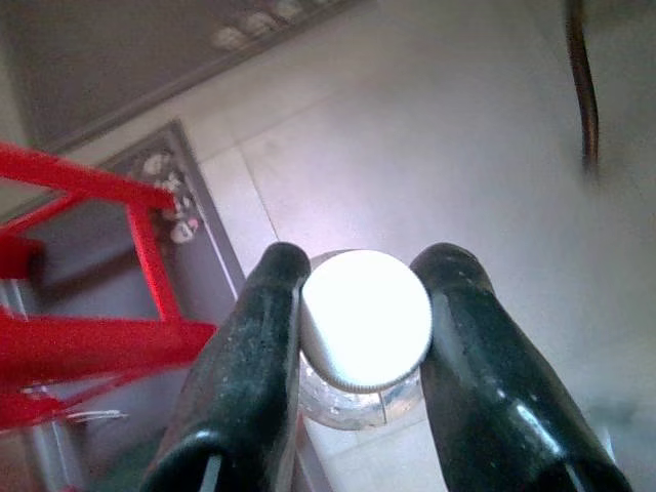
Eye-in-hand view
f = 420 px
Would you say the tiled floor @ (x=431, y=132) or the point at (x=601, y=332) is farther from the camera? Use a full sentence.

Between the tiled floor @ (x=431, y=132) and the point at (x=601, y=332), the more distant from the lens is the tiled floor @ (x=431, y=132).

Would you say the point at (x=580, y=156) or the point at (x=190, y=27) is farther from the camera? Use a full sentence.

Between the point at (x=580, y=156) and the point at (x=190, y=27), the more distant from the lens is the point at (x=190, y=27).

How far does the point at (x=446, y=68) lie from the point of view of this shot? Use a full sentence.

Along the camera's viewing axis, the point at (x=446, y=68) is 79.1 cm out.

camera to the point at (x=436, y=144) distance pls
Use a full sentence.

The point at (x=436, y=144) has a depth from the camera of 75.3 cm.

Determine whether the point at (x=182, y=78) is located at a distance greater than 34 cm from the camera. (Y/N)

Y

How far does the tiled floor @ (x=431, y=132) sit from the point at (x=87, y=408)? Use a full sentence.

Measured point to point, the point at (x=87, y=408) and the tiled floor @ (x=431, y=132) are 82.2 cm apart.

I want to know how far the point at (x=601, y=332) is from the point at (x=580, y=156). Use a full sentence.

The direct distance between the point at (x=601, y=332) and the point at (x=580, y=156) works out to 28.8 cm.

